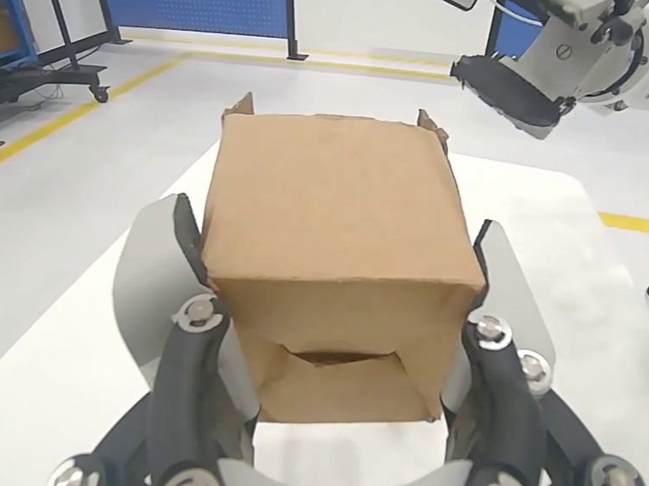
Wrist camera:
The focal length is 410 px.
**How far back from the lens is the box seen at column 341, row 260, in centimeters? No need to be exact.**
10 cm

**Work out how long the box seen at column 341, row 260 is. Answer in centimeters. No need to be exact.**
10 cm

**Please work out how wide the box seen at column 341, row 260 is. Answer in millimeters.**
66 mm

